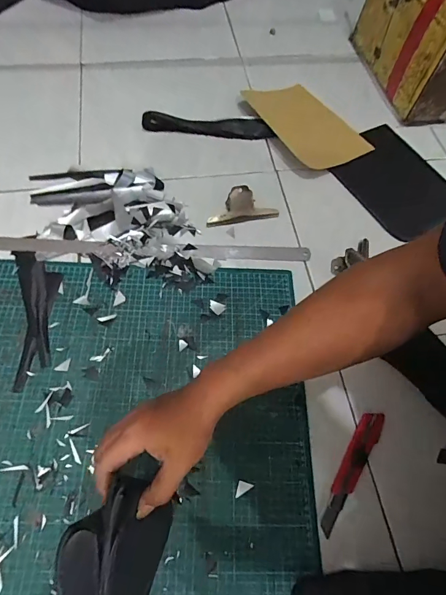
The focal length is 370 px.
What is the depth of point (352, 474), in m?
0.511
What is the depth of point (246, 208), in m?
0.685
